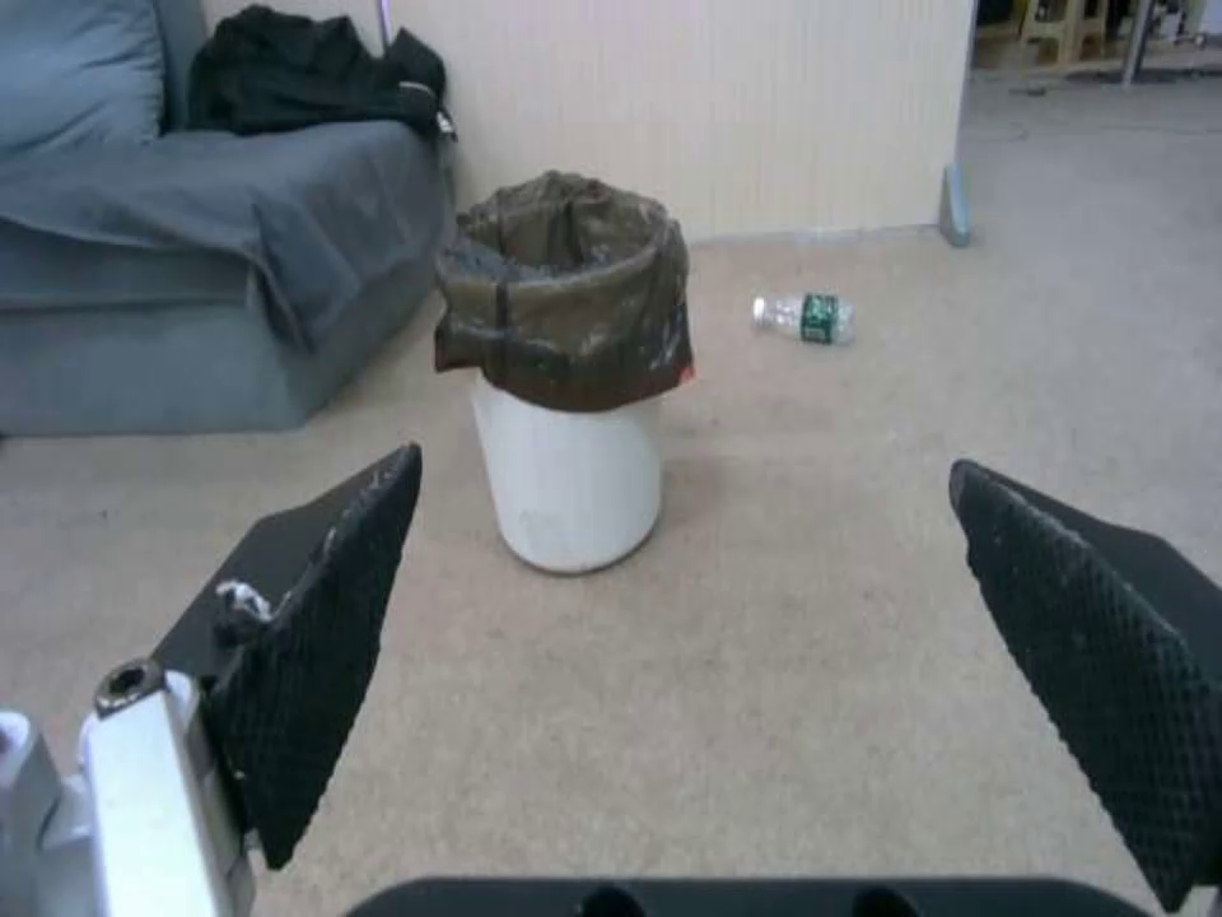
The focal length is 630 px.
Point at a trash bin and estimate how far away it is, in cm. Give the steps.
Location: (567, 424)
Edges: (477, 377), (692, 366)
Size in the image = sqrt((692 - 477)^2 + (377 - 366)^2) = 215 px
Physical size ≈ 21.0 cm
Distance from the camera = focal length * physical size / size in the image = 630 * 21.0 / 215 = 61.5 cm
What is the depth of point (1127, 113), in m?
2.14
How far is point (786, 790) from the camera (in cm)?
46.4
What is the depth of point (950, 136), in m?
1.43
